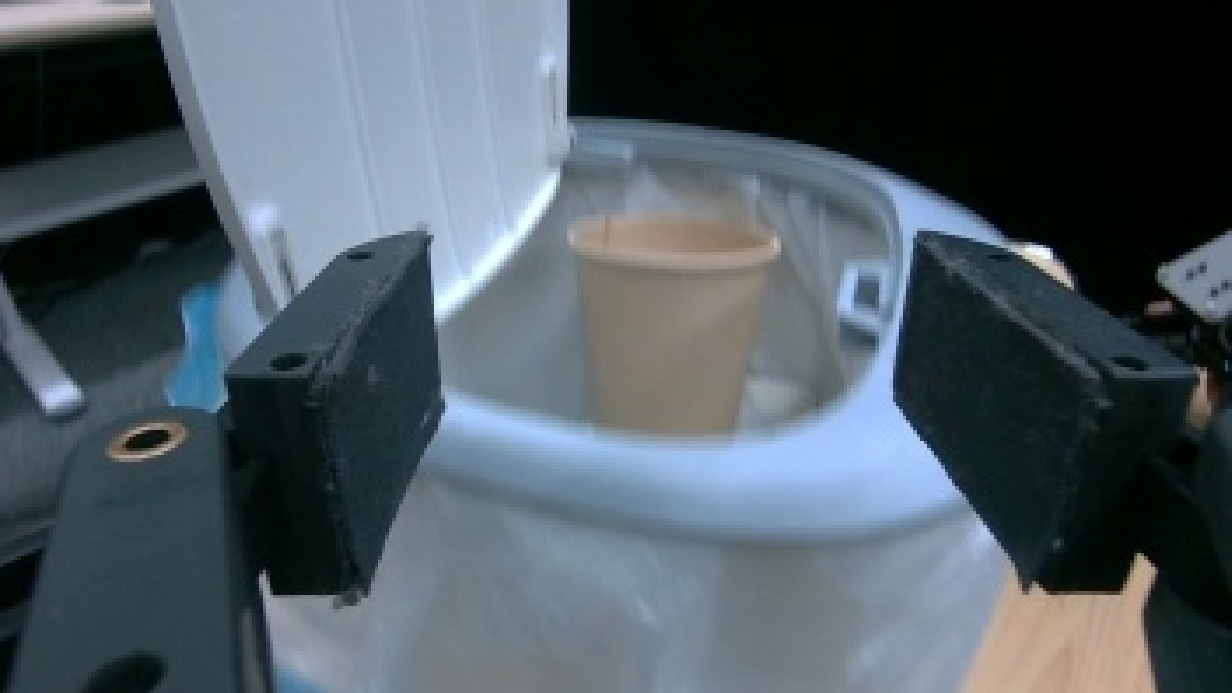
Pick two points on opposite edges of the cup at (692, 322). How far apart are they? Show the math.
Real span ≈ 6.2 cm
Opposite edges: (582, 322), (761, 322)
Apparent span = 761 − 582 = 179 px
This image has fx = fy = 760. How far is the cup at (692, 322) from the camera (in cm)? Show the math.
Distance = focal length × real span / apparent span = 760 × 6.2 / 179 = 26.3 cm
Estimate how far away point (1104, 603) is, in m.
0.409
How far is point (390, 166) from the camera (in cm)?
20.5
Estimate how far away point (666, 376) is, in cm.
25.7
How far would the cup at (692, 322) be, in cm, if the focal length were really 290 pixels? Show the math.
Distance = focal length × real span / apparent span = 290 × 6.2 / 179 = 10.0 cm
